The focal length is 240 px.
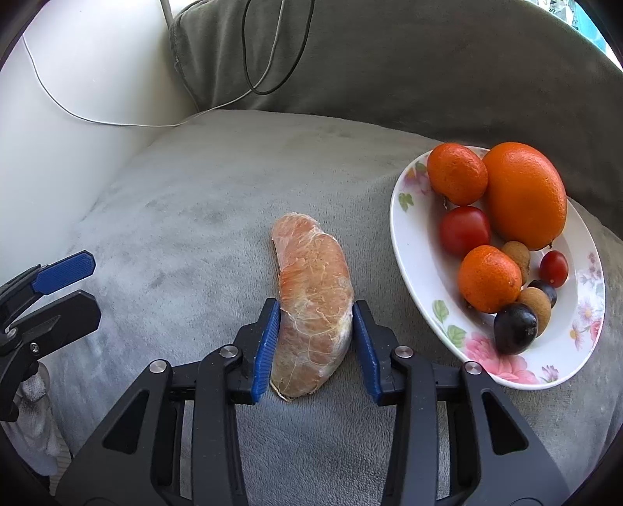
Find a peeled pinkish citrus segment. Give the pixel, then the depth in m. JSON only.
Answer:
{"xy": [312, 280], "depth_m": 0.115}

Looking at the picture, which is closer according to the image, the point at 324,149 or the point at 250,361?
the point at 250,361

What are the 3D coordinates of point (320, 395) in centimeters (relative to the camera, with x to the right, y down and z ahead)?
(0.4, 7.3, 10.0)

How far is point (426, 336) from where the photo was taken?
0.359 ft

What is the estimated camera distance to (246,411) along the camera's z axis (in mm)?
96

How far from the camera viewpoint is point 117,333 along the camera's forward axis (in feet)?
0.410

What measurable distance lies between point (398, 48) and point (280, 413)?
302mm

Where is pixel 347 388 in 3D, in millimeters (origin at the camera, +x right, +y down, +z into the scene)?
(17, 69, 101)

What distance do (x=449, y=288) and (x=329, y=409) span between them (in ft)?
0.282

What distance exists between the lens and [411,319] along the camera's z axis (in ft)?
0.383

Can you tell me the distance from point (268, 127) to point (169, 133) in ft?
0.621

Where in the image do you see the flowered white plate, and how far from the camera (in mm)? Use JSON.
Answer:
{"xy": [405, 249], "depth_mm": 110}

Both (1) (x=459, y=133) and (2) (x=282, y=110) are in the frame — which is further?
(2) (x=282, y=110)

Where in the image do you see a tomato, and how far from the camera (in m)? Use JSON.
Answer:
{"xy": [465, 230], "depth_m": 0.114}

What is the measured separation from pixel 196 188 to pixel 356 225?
0.153 metres

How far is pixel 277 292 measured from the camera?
0.136 meters

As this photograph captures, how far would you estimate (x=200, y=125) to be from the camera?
0.961ft

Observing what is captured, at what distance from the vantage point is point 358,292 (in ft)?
0.426

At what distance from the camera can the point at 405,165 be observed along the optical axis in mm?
185

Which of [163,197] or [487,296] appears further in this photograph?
[163,197]
